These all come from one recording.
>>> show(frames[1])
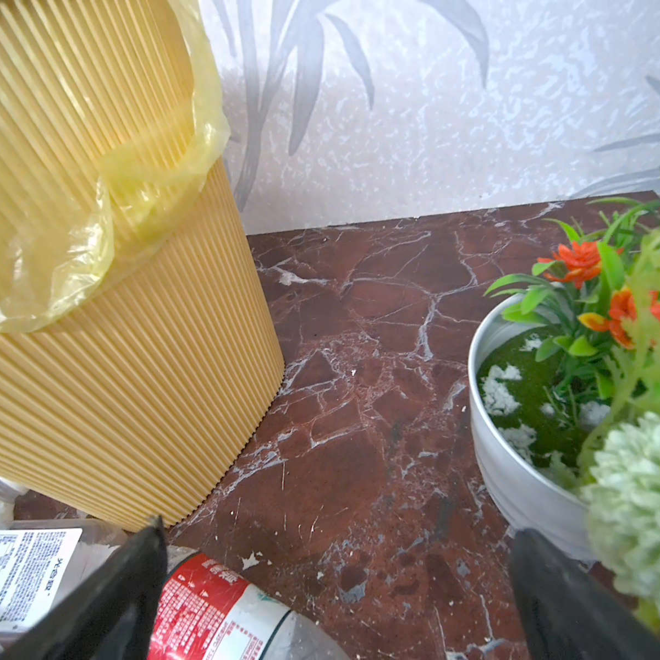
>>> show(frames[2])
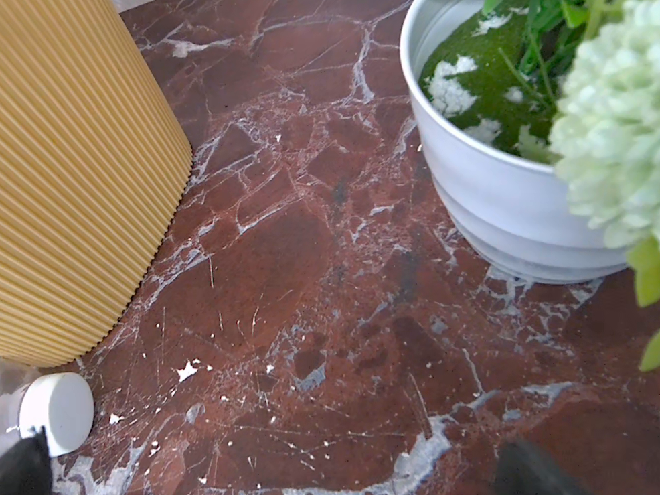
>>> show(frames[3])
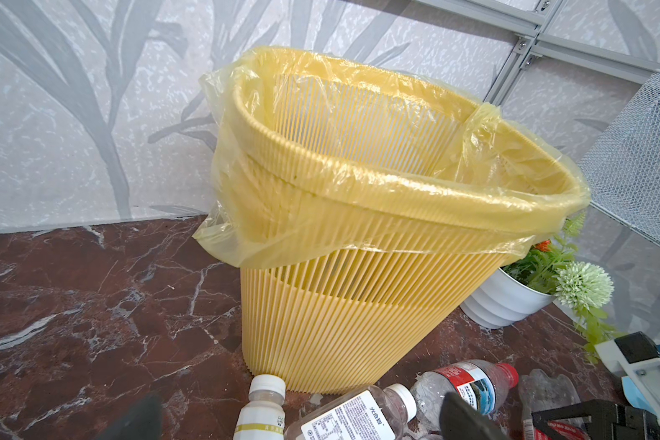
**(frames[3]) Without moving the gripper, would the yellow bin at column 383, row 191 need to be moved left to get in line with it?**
yes

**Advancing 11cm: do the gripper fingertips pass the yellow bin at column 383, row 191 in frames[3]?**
yes

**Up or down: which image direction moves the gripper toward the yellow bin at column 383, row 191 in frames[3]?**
up

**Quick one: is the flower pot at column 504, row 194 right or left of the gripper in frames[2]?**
right

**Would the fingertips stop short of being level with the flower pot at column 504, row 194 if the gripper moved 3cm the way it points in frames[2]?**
yes

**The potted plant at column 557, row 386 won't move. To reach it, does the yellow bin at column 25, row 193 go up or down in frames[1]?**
down

